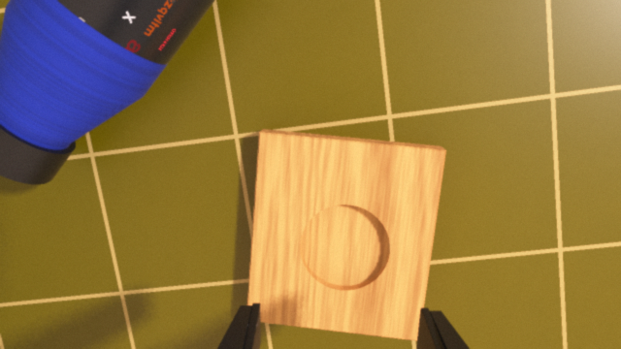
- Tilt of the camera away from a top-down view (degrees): 12
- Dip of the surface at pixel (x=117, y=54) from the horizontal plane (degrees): 44
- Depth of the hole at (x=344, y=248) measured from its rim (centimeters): 0.4
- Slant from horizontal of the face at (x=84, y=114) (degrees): 60
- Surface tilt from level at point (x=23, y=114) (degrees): 23
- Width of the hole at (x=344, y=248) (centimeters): 3.1
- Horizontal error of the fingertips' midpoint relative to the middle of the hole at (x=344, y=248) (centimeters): 0.4
